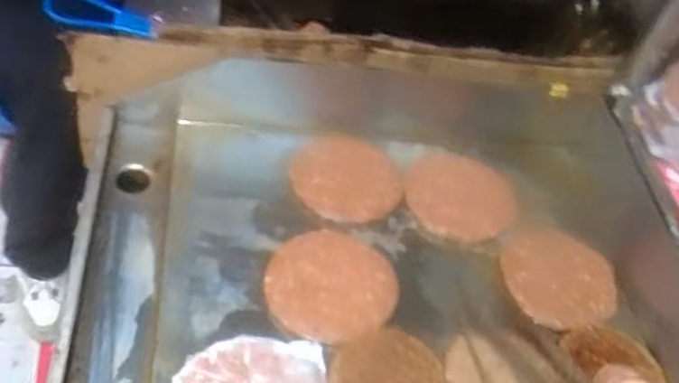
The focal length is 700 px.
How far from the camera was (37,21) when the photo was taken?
94.0cm

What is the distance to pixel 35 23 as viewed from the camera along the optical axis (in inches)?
37.08

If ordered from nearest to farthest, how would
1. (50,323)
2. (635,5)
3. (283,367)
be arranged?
(283,367) → (635,5) → (50,323)

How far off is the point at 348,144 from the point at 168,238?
19.2 cm

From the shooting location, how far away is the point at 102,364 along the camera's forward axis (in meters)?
0.50

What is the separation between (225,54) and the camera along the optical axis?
0.63 m

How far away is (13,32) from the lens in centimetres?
96.3

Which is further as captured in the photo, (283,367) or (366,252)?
(366,252)

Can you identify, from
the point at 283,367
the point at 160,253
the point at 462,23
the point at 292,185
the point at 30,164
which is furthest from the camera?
the point at 30,164

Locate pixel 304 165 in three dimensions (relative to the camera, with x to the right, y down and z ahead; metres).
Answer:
(-0.032, -0.023, 0.636)

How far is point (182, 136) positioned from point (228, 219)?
0.11 metres

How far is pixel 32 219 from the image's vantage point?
1277 millimetres

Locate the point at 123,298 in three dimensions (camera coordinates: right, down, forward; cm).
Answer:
(-16.5, 8.2, 53.4)

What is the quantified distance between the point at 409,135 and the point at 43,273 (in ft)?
3.30

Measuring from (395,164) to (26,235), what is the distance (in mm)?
909

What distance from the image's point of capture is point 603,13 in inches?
34.97

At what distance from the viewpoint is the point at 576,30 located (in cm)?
92.0

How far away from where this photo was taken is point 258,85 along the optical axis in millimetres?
642

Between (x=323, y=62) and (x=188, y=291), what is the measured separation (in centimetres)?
23.8

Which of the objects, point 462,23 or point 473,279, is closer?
point 473,279

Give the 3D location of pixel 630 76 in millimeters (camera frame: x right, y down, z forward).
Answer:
(284, -112, 681)

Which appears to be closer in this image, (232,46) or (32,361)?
(232,46)

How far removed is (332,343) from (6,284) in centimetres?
111.8
